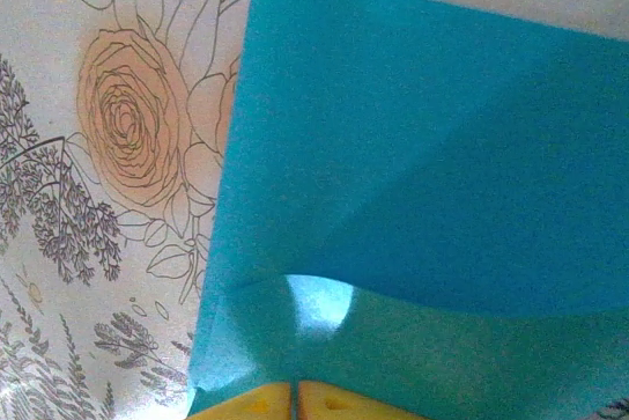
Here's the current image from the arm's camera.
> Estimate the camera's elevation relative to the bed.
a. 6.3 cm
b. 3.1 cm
a. 6.3 cm
